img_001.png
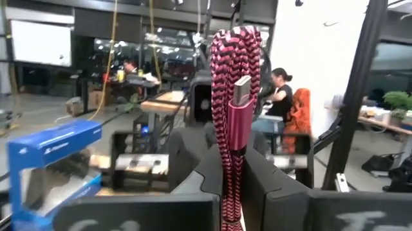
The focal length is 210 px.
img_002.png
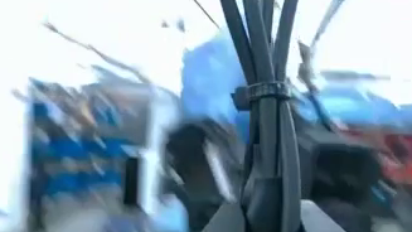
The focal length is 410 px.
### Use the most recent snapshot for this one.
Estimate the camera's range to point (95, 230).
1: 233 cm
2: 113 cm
2

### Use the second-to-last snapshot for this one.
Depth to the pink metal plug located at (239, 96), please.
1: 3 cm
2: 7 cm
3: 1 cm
2

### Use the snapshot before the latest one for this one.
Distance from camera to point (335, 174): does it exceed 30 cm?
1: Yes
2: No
1

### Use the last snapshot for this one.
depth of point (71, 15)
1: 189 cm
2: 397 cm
2

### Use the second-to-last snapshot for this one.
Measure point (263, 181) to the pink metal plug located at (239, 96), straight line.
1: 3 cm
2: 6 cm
1

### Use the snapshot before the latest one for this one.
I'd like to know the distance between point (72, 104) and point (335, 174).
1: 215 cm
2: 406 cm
2

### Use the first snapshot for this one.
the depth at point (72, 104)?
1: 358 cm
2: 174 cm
1

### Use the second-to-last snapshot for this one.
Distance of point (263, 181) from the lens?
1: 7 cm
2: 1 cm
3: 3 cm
1

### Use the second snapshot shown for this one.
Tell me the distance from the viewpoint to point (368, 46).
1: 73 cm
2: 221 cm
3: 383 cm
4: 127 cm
3

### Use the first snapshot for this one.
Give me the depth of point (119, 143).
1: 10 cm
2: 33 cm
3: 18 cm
3

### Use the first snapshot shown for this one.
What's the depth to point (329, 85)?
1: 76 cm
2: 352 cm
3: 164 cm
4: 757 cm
2

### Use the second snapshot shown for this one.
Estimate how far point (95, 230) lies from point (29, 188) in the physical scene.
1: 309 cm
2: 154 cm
1

